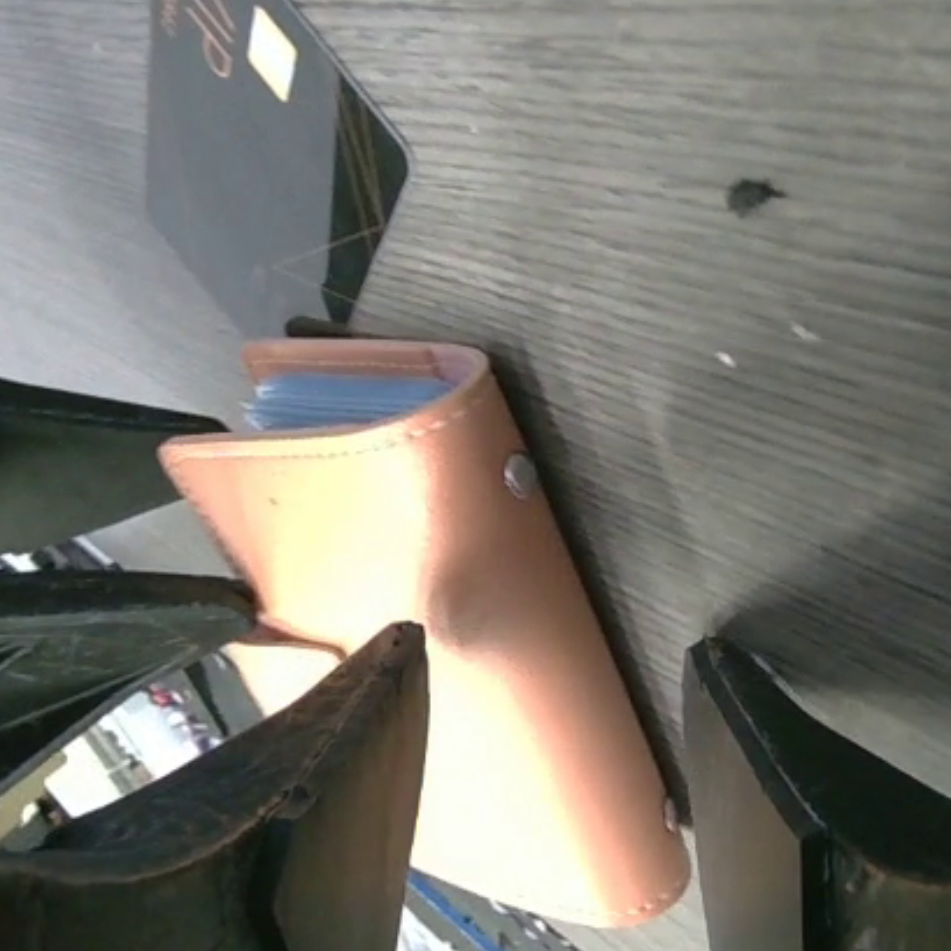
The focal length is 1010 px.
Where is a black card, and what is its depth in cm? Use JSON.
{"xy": [270, 147], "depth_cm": 15.5}
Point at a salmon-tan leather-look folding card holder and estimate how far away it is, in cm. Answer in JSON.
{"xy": [375, 508], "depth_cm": 14.8}
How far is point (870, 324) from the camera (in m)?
0.097
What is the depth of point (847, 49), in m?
0.082
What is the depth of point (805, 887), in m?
0.069
